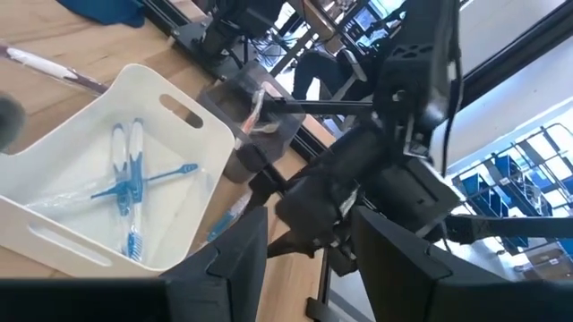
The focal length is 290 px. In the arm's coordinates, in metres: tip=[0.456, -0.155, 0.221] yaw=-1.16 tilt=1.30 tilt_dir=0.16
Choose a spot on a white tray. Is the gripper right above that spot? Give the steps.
White tray: at (54, 233)
Going straight down, the gripper lands: below the picture
Gap right in the picture ≈ -0.076 m
Gap up in the picture ≈ 0.040 m
Picture right, in the arm's axes = (cos(yaw), sin(yaw)) = (cos(-1.16), sin(-1.16)) = (0.399, -0.917)
Picture up, in the arm's axes = (-sin(yaw), cos(yaw)) = (0.917, 0.399)
Move = gap right · picture right + gap up · picture up = -0.076 · (0.399, -0.917) + 0.040 · (0.917, 0.399) = (0.006, 0.086) m
Target = tip + move = (0.456, -0.155) + (0.006, 0.086) = (0.462, -0.069) m
Distance to move = √(0.006² + 0.086²) = 0.086 m
Lined up (within 0.02 m)? 0.086 ≥ 0.02, so no
